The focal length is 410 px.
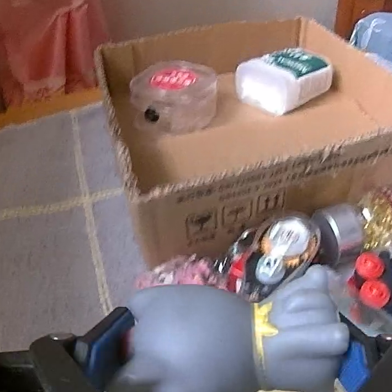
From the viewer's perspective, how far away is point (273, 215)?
0.275m

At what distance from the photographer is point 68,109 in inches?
17.48

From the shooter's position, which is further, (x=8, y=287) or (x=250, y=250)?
(x=8, y=287)

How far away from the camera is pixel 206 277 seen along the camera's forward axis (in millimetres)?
262

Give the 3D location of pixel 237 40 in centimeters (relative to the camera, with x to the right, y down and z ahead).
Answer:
(4.5, -17.7, 44.5)

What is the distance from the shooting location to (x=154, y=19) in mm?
1061

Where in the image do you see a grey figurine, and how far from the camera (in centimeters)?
(232, 355), 11.0 centimeters

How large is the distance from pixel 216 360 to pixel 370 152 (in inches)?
8.29

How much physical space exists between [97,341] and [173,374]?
23mm

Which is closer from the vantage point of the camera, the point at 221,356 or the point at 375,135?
the point at 221,356

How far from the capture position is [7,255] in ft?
0.973

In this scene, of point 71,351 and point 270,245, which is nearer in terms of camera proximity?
point 71,351

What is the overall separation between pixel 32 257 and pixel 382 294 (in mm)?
250

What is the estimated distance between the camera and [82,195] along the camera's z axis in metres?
0.344

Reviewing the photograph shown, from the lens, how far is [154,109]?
358 millimetres

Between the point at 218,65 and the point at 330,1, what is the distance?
90.7 cm

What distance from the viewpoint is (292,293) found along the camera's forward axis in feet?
0.392

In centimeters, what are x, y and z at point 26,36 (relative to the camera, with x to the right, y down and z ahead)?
(-33.2, -31.0, 71.0)
